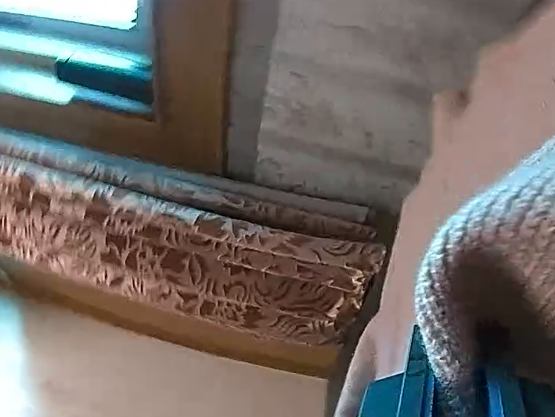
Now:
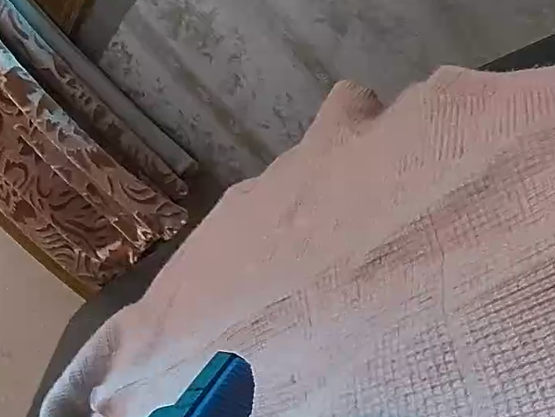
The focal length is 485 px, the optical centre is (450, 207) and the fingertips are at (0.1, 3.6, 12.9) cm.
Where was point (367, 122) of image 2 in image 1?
[465, 109]
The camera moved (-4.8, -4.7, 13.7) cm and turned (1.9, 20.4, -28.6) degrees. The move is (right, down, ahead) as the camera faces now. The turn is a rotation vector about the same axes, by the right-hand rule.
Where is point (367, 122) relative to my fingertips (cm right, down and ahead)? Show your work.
In image 1: (465, 109)
Lens distortion: too large to triangulate
Depth by eye ≈ 33.0 cm
Right of the camera = (x - centre x) · depth / focal length = (367 - 450) · 33.0 / 485 = -5.6 cm
Down from the camera = (y - centre y) · depth / focal length = (122 - 207) · 33.0 / 485 = -5.8 cm
Offset = (right, down, depth) - fingertips = (-5.6, -5.8, 33.0) - (0.1, 3.6, 12.9) = (-5.7, -9.4, 20.1) cm
Is that point where the fingertips would close? no
